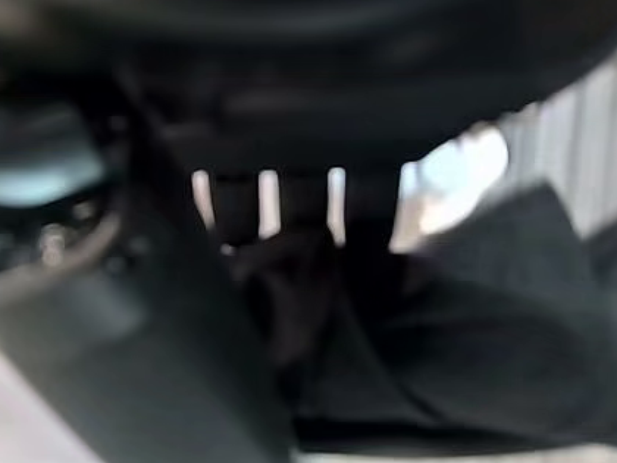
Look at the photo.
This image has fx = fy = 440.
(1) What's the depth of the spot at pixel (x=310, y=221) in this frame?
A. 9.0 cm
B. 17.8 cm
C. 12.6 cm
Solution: C
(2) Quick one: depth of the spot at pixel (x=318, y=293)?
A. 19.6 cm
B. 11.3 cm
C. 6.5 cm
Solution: B
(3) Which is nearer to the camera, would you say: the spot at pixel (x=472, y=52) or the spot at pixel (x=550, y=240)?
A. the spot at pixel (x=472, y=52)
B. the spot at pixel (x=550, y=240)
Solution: A
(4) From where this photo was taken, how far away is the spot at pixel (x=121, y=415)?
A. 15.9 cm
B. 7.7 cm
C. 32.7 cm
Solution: B
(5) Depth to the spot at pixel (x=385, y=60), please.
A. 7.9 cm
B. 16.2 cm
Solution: A
